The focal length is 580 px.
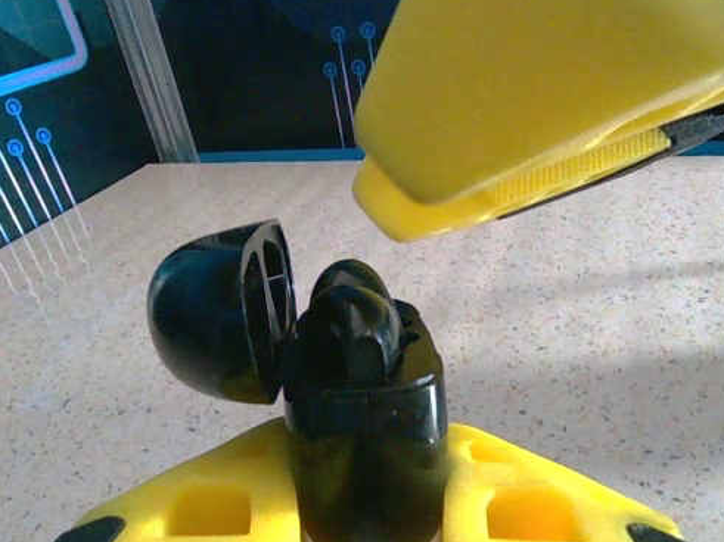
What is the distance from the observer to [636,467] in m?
0.25

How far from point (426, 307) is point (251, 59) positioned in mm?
463

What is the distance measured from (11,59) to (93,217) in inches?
7.23

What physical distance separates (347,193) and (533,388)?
314 millimetres

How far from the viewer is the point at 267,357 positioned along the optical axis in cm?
7.1

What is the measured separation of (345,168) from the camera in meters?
0.62

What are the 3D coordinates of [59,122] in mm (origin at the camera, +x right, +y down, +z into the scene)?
(-346, -170, 649)

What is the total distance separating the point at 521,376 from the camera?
307 millimetres

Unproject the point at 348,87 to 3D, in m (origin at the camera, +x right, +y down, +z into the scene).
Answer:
(-0.015, -0.215, 0.665)

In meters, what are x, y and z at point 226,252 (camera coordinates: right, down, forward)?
(-0.017, -0.002, 0.071)

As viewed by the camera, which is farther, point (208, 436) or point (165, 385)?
point (165, 385)

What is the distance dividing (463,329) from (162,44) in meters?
0.59

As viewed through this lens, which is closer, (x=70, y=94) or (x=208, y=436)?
(x=208, y=436)

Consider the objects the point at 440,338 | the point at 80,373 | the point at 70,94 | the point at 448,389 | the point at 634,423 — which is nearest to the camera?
the point at 634,423

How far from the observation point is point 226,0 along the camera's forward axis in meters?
0.67

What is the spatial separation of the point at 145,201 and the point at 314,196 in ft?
0.69

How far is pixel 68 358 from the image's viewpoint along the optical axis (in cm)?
39.6

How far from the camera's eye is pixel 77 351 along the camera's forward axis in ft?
1.32

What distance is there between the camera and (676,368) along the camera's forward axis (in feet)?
0.95

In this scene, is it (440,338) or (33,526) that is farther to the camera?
(440,338)

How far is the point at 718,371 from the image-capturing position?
0.28 metres

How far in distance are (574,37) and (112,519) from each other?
0.223ft

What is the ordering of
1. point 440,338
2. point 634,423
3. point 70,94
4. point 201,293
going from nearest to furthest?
point 201,293
point 634,423
point 440,338
point 70,94
